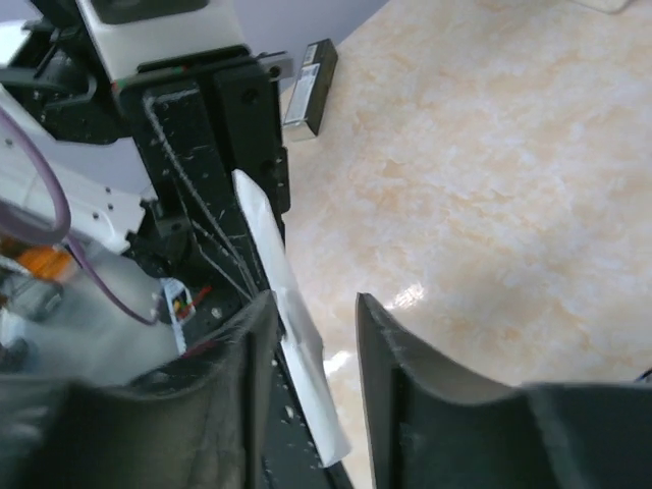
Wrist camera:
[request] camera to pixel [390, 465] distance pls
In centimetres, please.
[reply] Around 8.0 cm
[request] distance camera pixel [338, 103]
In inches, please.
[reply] Around 25.8 in
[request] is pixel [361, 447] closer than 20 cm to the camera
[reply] No
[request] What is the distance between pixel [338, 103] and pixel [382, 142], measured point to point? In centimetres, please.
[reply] Around 13.6 cm
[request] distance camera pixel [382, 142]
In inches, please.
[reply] Around 22.4 in
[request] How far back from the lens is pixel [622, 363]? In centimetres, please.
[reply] Around 32.7 cm
